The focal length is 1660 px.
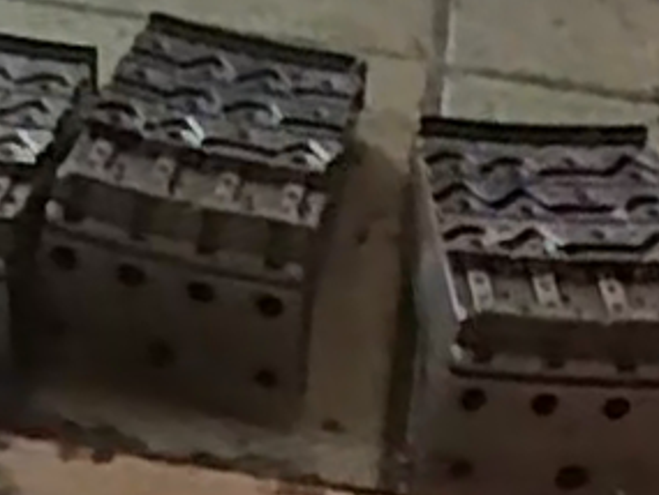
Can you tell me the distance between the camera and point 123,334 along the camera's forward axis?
506mm

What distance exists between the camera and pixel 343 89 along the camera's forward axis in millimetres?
558

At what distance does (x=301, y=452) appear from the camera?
1.707ft

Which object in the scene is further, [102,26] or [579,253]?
[102,26]

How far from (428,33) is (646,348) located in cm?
18.7

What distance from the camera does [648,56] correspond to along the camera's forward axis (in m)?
0.629

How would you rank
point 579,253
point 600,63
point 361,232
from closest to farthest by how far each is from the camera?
point 579,253
point 361,232
point 600,63

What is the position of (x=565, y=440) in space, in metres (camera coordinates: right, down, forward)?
(0.070, 0.058, 0.498)

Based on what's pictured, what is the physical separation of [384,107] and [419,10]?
5.1 centimetres

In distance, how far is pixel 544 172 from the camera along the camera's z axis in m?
0.550

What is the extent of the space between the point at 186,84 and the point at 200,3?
8.1 centimetres

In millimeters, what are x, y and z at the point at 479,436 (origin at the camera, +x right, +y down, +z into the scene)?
(44, 56, 494)

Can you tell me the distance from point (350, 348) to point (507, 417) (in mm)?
85

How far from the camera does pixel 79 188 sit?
491mm

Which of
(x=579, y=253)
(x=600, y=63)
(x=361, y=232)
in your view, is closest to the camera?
(x=579, y=253)

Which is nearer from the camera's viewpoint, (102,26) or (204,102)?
(204,102)

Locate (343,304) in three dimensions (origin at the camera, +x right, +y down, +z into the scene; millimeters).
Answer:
(5, 19, 562)

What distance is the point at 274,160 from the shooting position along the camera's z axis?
51.8 cm

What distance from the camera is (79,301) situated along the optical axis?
0.502 metres

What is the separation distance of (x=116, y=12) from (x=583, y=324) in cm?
22.9

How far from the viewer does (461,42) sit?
62.5cm

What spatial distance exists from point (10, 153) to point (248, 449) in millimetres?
119
